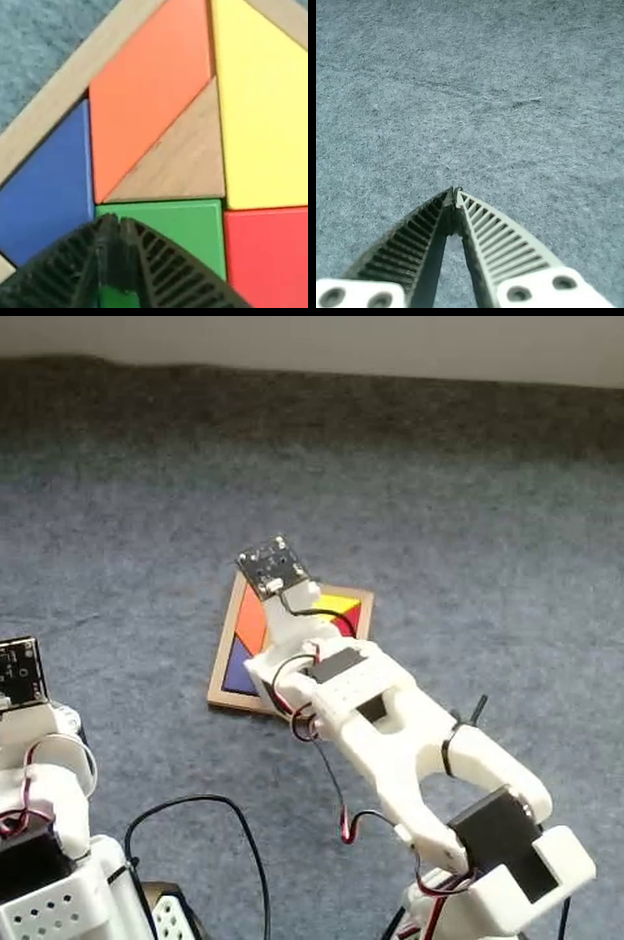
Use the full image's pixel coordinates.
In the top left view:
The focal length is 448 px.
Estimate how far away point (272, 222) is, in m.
0.124
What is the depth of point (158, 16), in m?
0.132
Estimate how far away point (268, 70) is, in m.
0.129
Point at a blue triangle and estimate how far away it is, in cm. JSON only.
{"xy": [42, 198], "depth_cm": 12.8}
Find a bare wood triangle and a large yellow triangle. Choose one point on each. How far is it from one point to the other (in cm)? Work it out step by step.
Bare wood triangle: at (182, 163), depth ≈ 12.7 cm
Large yellow triangle: at (296, 121), depth ≈ 12.7 cm
Difference across the image ≈ 3.4 cm
Depth difference = 12.7 - 12.7 = 0.0 cm
Total distance = √(difference across the image² + depth difference²) = √(3.4² + 0.0²) = 3.4 cm
